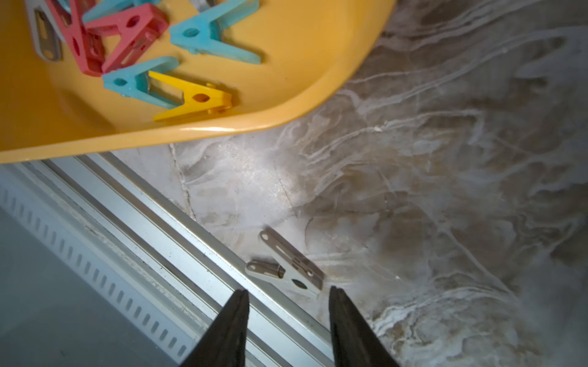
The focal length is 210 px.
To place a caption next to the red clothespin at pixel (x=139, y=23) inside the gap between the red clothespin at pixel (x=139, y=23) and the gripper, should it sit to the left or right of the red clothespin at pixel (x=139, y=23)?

right

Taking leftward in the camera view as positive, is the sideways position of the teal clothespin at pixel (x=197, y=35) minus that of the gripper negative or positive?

positive

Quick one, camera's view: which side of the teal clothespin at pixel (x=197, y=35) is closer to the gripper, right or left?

right

